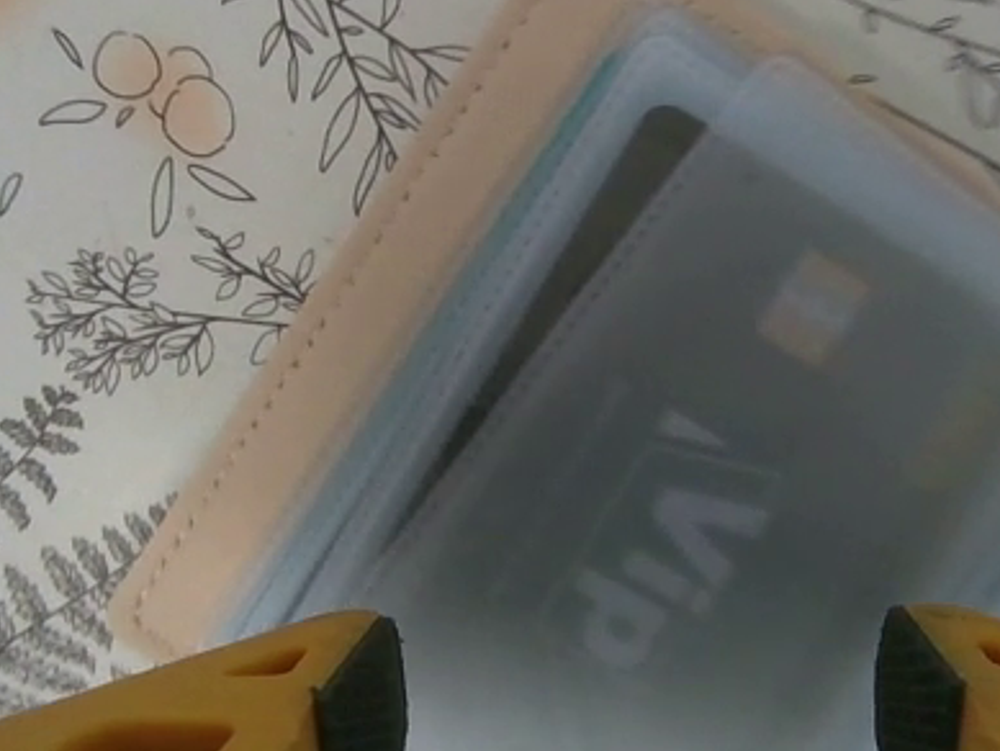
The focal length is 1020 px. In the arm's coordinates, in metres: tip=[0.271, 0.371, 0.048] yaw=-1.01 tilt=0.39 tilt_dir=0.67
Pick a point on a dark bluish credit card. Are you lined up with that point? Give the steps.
Dark bluish credit card: at (710, 448)
Where the gripper would land: (650, 567)
Gap right in the image ≈ 0.008 m
Gap up in the image ≈ 0.014 m
Image right, in the arm's axes = (cos(yaw), sin(yaw)) = (cos(-1.01), sin(-1.01)) = (0.532, -0.847)
Image up, in the arm's axes = (-sin(yaw), cos(yaw)) = (0.847, 0.532)
Move = gap right × image right + gap up × image up = 0.008 × (0.532, -0.847) + 0.014 × (0.847, 0.532) = (0.016, 0.001) m
Goal = tip + move = (0.271, 0.371) + (0.016, 0.001) = (0.287, 0.372) m
Length of the move = √(0.016² + 0.001²) = 0.016 m
Lined up (within 0.02 m)? 0.016 < 0.02, so yes
